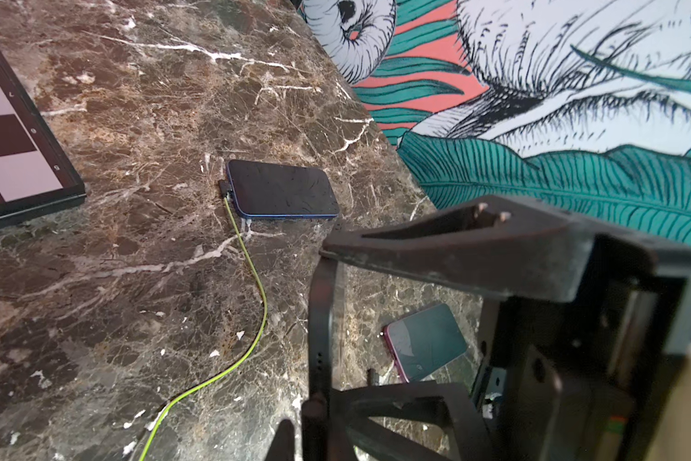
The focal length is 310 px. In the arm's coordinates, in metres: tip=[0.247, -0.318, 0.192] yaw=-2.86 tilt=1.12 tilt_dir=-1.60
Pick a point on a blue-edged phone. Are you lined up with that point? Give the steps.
Blue-edged phone: pixel (272, 190)
Going straight down, the gripper lands at: (177, 452)
Offset right in the image ≈ 0.049 m
Offset up in the image ≈ 0.251 m
Image right, in the arm's axes = (cos(yaw), sin(yaw)) = (cos(-2.86), sin(-2.86)) = (-0.961, -0.278)
Image up, in the arm's axes = (-sin(yaw), cos(yaw)) = (0.278, -0.961)
Move = offset right × image right + offset up × image up = 0.049 × (-0.961, -0.278) + 0.251 × (0.278, -0.961) = (0.023, -0.255) m
Target = tip + move = (0.247, -0.318) + (0.023, -0.255) = (0.270, -0.573) m
Distance to move = √(0.023² + (-0.255)²) = 0.256 m
Lined up (within 0.02 m)? 0.256 ≥ 0.02, so no
